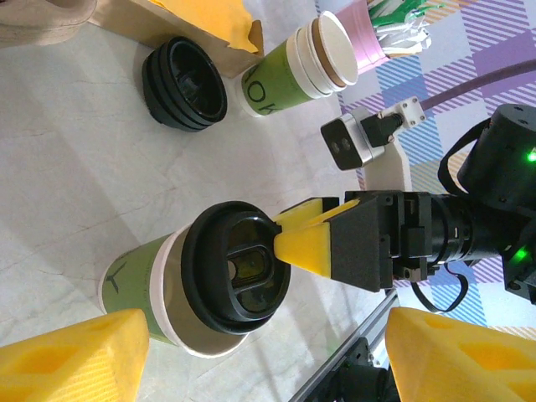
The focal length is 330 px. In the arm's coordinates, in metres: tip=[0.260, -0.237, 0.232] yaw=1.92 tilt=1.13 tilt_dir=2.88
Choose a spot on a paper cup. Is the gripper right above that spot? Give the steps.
Paper cup: pixel (142, 280)
Going straight down, the gripper lands at: (20, 330)
Offset right in the picture ≈ 0.034 m
Offset up in the picture ≈ 0.029 m
Picture right, in the arm's axes = (cos(yaw), sin(yaw)) = (cos(1.92), sin(1.92)) = (-0.342, 0.940)
Picture up, in the arm's axes = (-sin(yaw), cos(yaw)) = (-0.940, -0.342)
Move = offset right × picture right + offset up × picture up = 0.034 × (-0.342, 0.940) + 0.029 × (-0.940, -0.342) = (-0.039, 0.022) m
Goal = tip + move = (0.260, -0.237) + (-0.039, 0.022) = (0.221, -0.215) m
Distance to move = √((-0.039)² + 0.022²) = 0.045 m
Lined up (within 0.02 m)? 0.045 ≥ 0.02, so no
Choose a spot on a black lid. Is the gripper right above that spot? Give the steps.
Black lid: pixel (235, 280)
Going straight down, the gripper lands at: (20, 330)
Offset right in the picture ≈ 0.071 m
Offset up in the picture ≈ 0.028 m
Picture right, in the arm's axes = (cos(yaw), sin(yaw)) = (cos(1.92), sin(1.92)) = (-0.342, 0.940)
Picture up, in the arm's axes = (-sin(yaw), cos(yaw)) = (-0.940, -0.342)
Move = offset right × picture right + offset up × picture up = 0.071 × (-0.342, 0.940) + 0.028 × (-0.940, -0.342) = (-0.051, 0.057) m
Goal = tip + move = (0.260, -0.237) + (-0.051, 0.057) = (0.209, -0.180) m
Distance to move = √((-0.051)² + 0.057²) = 0.076 m
Lined up (within 0.02 m)? 0.076 ≥ 0.02, so no
